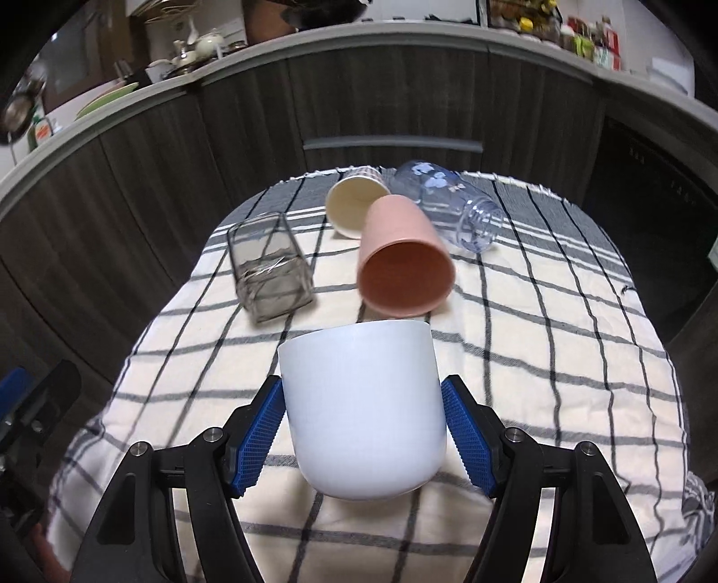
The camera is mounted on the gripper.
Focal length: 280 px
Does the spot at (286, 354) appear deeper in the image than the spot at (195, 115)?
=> No
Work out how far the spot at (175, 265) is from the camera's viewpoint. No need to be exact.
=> ~776 millimetres
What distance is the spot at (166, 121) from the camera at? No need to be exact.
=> ~565 millimetres
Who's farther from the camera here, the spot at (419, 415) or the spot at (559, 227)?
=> The spot at (559, 227)
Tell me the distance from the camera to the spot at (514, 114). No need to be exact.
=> ~586 millimetres
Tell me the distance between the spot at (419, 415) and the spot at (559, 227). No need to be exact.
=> ~362 millimetres
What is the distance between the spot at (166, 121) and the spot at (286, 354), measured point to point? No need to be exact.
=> ~981 millimetres
